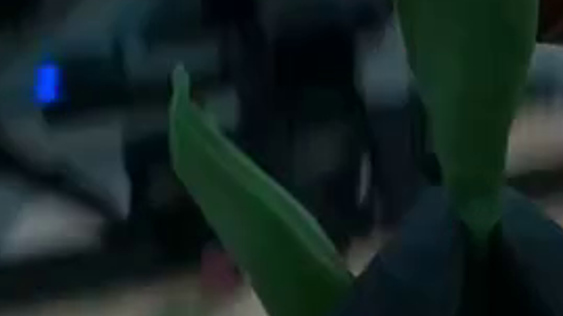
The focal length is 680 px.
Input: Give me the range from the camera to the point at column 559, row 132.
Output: 0.72 metres
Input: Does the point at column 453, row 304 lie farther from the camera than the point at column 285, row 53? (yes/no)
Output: no
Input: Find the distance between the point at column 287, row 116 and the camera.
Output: 0.35 metres
